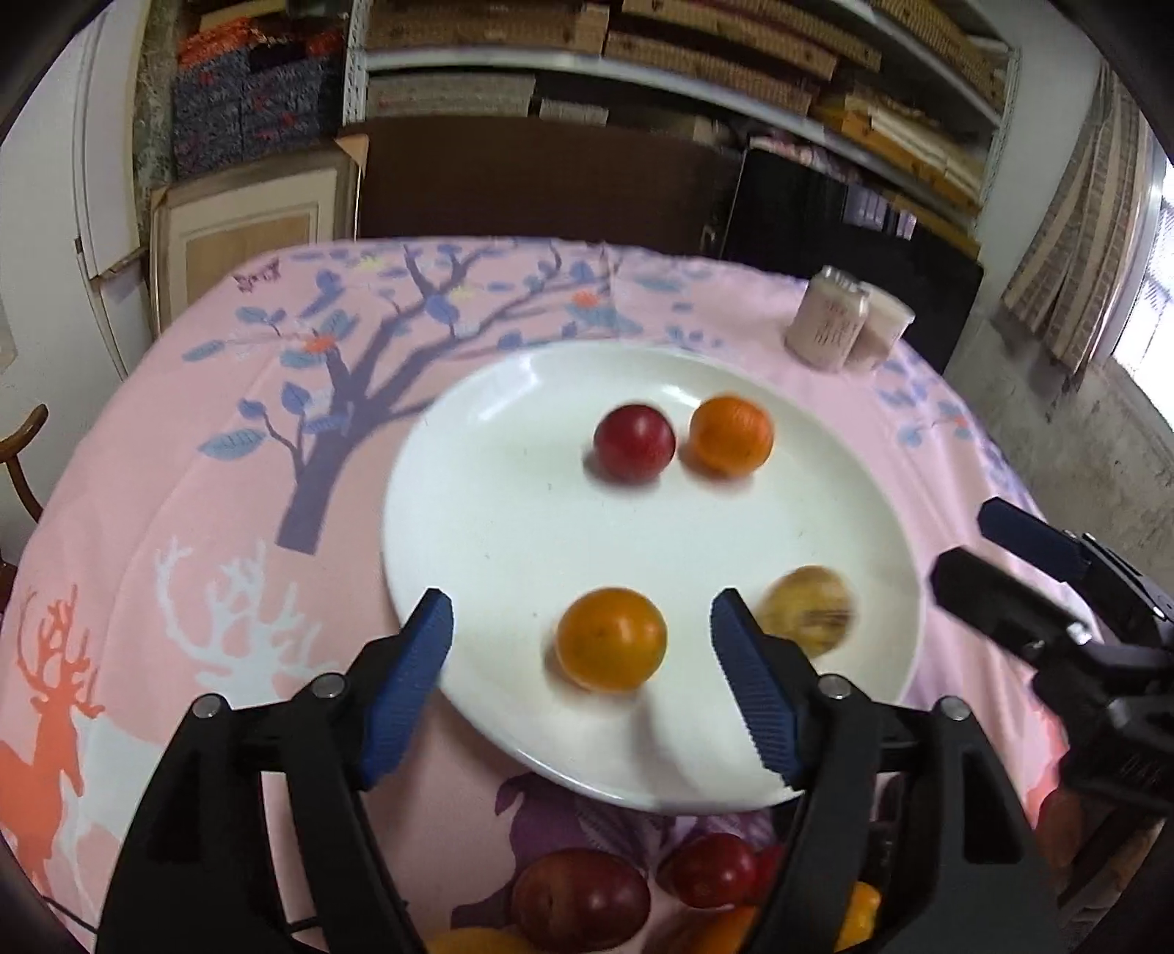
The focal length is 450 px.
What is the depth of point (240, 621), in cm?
14.6
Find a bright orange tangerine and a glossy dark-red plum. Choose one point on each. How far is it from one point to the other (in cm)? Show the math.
Bright orange tangerine: at (732, 434), depth ~ 21.9 cm
Glossy dark-red plum: at (633, 443), depth ~ 21.1 cm
Difference in the image plane ~ 5.3 cm
Depth difference = 21.9 - 21.1 = 0.8 cm
Straight-line distance = sqrt(difference in the image plane**2 + depth difference**2) = sqrt(5.3**2 + 0.8**2) = 5.4 cm
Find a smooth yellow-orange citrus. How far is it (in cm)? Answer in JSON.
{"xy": [611, 639], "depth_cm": 13.4}
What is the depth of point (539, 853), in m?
0.12
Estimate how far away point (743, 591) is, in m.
0.20
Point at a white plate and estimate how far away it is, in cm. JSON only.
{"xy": [470, 514], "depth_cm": 19.7}
